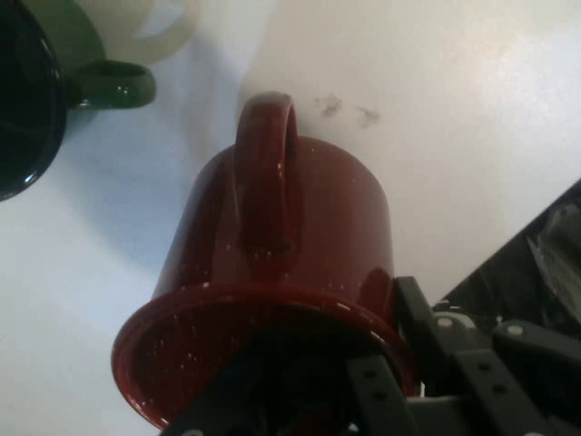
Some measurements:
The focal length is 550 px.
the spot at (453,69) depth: 27.2 cm
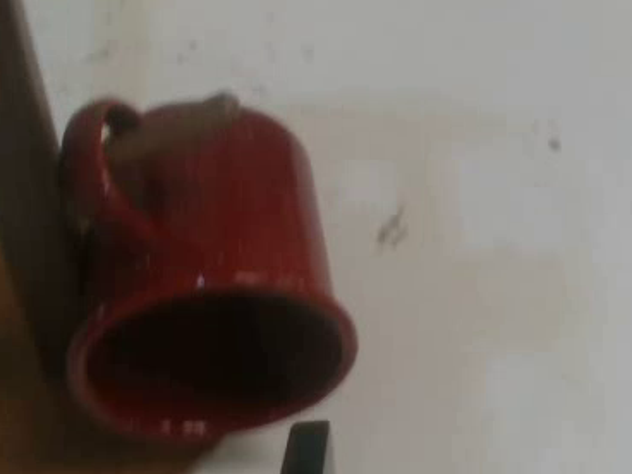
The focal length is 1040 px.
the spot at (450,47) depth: 56.2 cm
